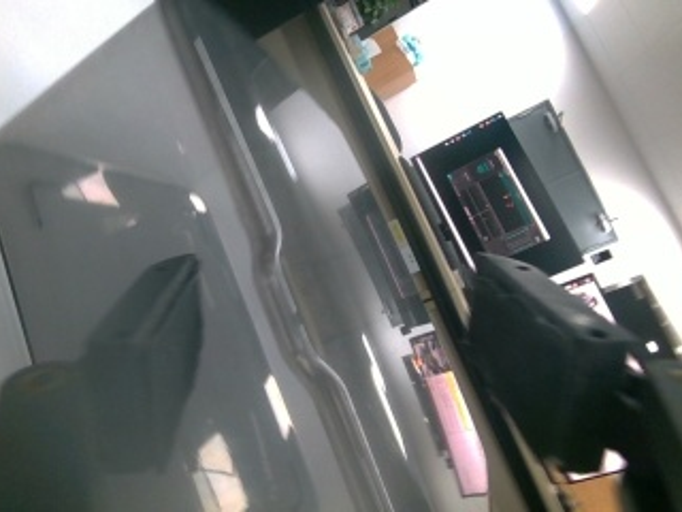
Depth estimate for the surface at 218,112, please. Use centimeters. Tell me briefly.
11.9 centimetres or so.
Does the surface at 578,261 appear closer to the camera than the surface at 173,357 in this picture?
No.
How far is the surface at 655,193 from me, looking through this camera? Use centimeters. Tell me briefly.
Roughly 370.4 centimetres from the viewpoint.
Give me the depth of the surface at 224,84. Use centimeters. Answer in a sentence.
The surface at 224,84 sits about 12.7 centimetres away.
